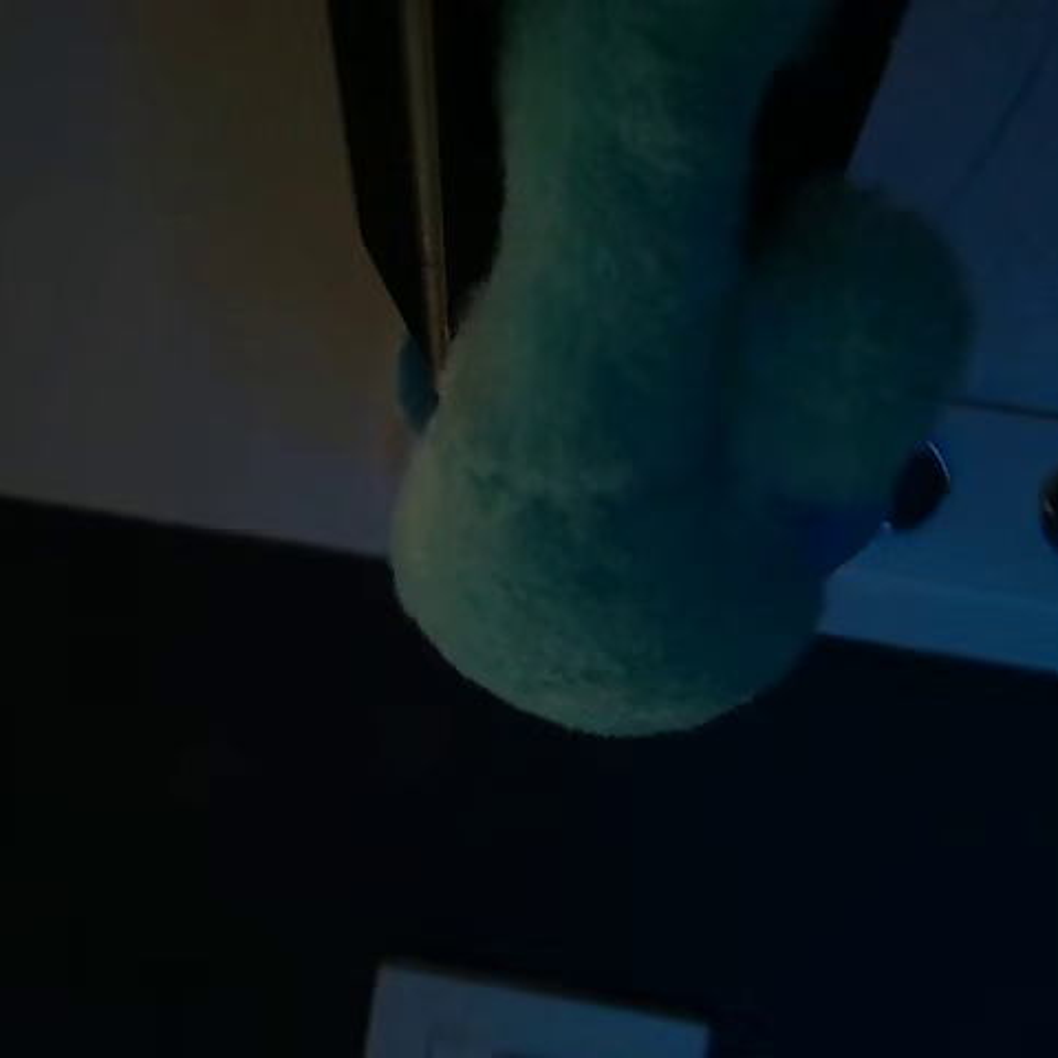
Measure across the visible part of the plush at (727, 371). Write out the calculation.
Physical size ≈ 3.7 cm
Endpoints: (470, 313), (936, 419)
Apparent size = √((936 − 470)² + (419 − 313)²) = 478 px
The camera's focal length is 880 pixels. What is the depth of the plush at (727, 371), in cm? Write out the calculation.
Distance from the camera = focal length × physical size ÷ apparent size = 880 × 3.7 ÷ 478 = 6.8 cm
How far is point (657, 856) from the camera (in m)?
0.252
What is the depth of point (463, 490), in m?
0.067
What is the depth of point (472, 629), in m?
0.073
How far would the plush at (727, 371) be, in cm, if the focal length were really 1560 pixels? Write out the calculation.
Distance from the camera = focal length × physical size ÷ apparent size = 1560 × 3.7 ÷ 478 = 12.1 cm
